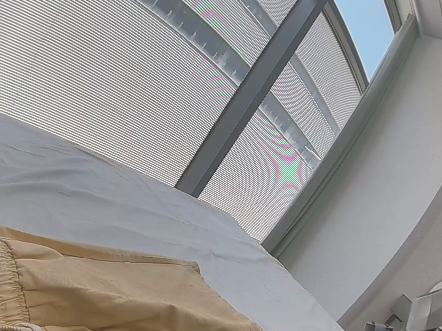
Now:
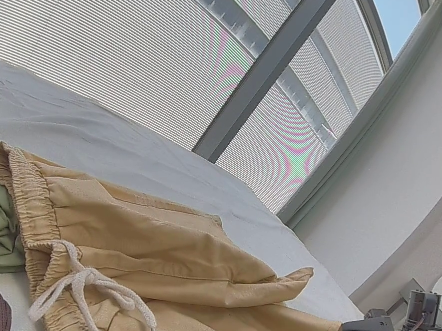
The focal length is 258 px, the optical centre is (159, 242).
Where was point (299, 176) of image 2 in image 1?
[287, 197]
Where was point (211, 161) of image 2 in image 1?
[195, 193]
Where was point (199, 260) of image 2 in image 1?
[163, 330]
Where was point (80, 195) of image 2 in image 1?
[46, 280]
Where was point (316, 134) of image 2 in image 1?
[300, 156]
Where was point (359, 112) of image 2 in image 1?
[341, 132]
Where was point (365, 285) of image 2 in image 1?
[355, 306]
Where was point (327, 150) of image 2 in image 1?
[312, 170]
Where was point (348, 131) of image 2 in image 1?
[331, 151]
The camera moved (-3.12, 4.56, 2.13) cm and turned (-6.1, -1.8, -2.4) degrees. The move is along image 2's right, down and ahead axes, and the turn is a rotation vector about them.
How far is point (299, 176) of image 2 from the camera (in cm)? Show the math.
Match in image 1: (287, 197)
Lens distortion: too large to triangulate
Depth ≈ 192.6 cm
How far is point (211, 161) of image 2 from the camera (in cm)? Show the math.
Match in image 1: (195, 193)
Lens distortion: small
With the camera's turn undone = (195, 193) rotated by (6.1, 1.8, 2.4) degrees = (207, 165)
Shift in x = 207 - 211 = -4 px, too small to triangulate
Depth ≈ 149.2 cm
